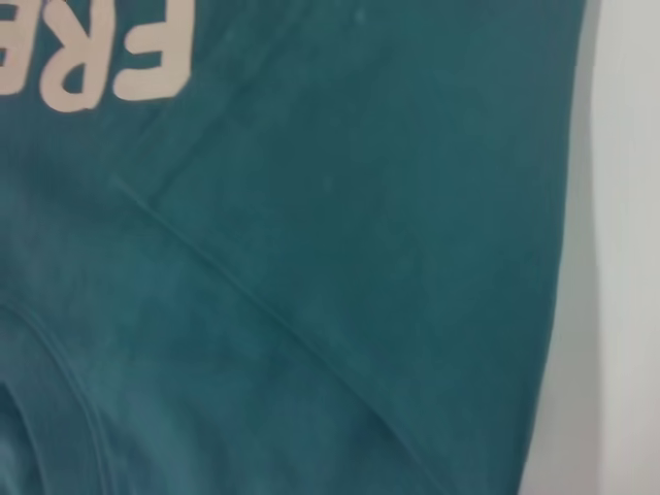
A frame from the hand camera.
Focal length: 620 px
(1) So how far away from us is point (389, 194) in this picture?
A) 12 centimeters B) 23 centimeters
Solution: B
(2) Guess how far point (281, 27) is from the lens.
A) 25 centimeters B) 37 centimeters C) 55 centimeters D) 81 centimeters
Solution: A
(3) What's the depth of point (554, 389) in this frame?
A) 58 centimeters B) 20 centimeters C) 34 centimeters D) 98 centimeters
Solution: B
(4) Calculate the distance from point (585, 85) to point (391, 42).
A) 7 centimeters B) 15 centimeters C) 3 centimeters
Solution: A
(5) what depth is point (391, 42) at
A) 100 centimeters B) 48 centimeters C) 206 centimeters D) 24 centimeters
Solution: D
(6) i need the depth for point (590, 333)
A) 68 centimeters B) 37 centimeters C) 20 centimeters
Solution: C
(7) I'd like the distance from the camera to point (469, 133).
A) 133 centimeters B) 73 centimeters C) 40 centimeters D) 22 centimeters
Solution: D
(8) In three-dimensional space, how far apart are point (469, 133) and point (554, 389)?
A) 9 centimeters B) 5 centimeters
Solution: A
